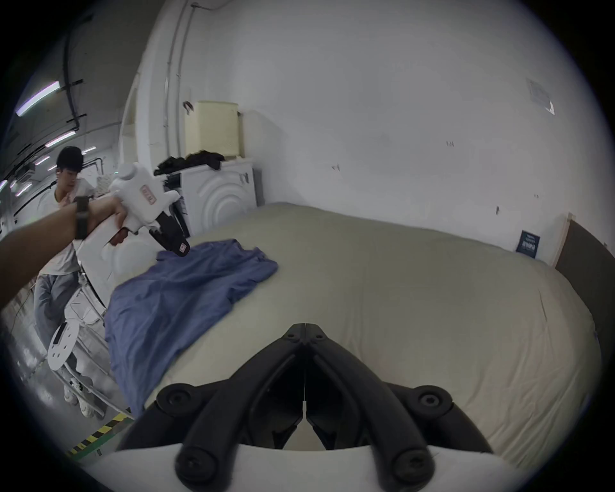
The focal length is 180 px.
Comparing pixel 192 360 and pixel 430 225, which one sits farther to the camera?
pixel 430 225

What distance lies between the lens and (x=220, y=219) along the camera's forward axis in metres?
1.065

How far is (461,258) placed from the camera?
20.94 inches

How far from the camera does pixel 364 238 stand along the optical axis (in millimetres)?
708

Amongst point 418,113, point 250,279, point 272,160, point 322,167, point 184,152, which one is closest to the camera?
point 250,279

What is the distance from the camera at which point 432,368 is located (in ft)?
0.739

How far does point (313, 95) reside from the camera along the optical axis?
0.879 m

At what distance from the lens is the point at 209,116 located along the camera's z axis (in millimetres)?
940

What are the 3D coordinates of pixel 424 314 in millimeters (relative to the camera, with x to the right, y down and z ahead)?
(266, 155, 340)

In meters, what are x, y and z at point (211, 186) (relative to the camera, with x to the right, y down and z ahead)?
(-0.572, -0.356, 0.956)

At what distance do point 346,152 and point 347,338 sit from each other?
0.969 m

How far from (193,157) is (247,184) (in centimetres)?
42.4

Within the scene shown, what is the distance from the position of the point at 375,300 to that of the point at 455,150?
86.4 cm

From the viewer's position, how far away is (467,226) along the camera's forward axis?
2.373ft

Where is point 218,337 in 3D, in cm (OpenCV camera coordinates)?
(-18.4, 18.8, 31.8)

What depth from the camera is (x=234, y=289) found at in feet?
1.457

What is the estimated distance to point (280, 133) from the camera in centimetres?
111.3

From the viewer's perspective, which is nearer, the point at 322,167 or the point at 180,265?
the point at 180,265

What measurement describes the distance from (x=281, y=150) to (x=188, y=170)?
65.0 centimetres

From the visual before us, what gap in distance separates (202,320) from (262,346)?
0.533 ft

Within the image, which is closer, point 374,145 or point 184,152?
point 374,145

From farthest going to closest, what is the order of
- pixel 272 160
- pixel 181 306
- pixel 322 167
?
pixel 272 160 > pixel 322 167 > pixel 181 306

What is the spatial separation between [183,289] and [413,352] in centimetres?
57.8
